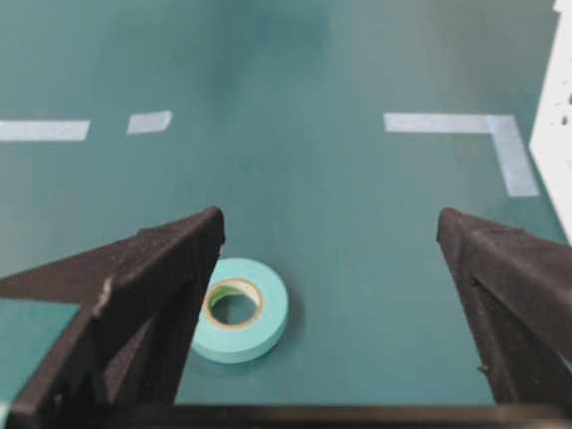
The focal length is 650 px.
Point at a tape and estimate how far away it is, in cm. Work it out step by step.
Pixel: (217, 341)
Edges: (229, 364), (259, 263)
Size in the image = sqrt((259 - 229)^2 + (364 - 263)^2) = 105 px
True size ≈ 5.3 cm
Distance from the camera = focal length * true size / size in the image = 650 * 5.3 / 105 = 32.8 cm
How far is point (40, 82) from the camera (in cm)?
44.5
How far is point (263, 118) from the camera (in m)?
0.428
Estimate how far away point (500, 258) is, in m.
0.116
